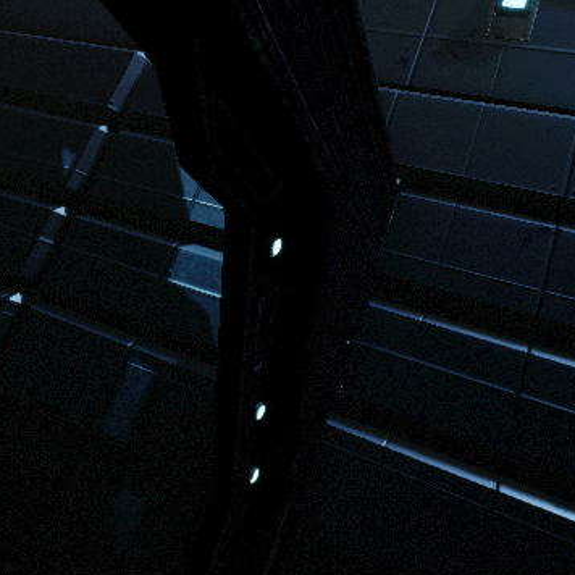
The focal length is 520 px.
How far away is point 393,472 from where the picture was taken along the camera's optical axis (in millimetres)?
3653

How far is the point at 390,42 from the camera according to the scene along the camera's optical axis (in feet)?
15.7

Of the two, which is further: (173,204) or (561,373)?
(173,204)

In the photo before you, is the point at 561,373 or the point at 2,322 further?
the point at 2,322

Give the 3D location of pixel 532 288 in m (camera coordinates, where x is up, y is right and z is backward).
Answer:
(0.00, 1.77, -3.65)

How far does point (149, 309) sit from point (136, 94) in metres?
2.51

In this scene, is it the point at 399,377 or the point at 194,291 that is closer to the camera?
the point at 399,377

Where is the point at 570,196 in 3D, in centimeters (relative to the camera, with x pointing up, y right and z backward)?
(69, 214, -372)

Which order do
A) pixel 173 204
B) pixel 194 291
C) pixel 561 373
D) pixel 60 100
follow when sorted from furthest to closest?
pixel 60 100
pixel 173 204
pixel 194 291
pixel 561 373

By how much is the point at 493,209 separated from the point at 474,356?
1.18m

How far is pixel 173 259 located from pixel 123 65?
7.89 feet

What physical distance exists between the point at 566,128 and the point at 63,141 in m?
4.79

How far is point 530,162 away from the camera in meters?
3.87

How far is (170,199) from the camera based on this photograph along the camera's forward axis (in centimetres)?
480

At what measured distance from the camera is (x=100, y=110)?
5.42 metres

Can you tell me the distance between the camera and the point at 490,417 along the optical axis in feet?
11.6

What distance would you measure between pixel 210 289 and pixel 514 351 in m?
2.42

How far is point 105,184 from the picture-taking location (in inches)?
200

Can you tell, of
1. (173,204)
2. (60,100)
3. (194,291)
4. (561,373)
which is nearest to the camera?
(561,373)

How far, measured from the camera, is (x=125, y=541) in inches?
171

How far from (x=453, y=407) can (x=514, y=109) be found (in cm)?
245

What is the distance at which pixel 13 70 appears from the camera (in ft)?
19.5

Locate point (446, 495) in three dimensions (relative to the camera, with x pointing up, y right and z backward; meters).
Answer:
(-1.36, 1.06, -3.52)
